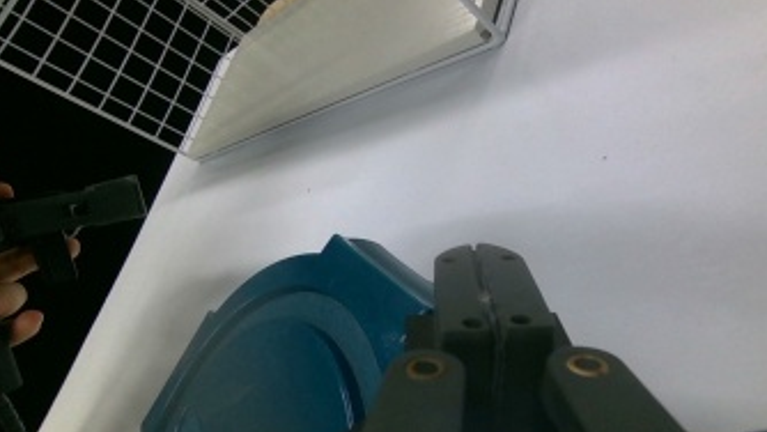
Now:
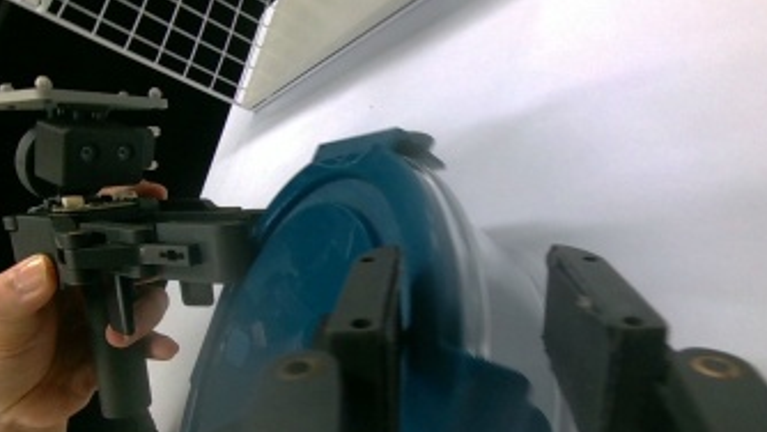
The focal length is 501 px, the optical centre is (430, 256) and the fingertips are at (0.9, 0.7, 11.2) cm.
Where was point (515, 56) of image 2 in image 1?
[447, 169]
